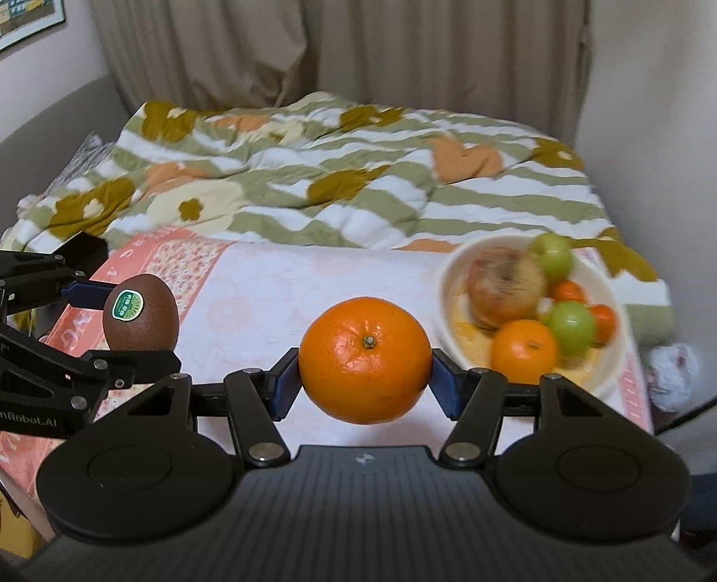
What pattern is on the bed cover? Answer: Wavy stripes and flowers
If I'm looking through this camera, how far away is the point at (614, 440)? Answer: 4.9 cm
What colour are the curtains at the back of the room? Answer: Greyish beige
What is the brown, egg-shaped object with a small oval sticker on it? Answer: It is a kiwi fruit.
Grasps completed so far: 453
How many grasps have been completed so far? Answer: 453 grasps
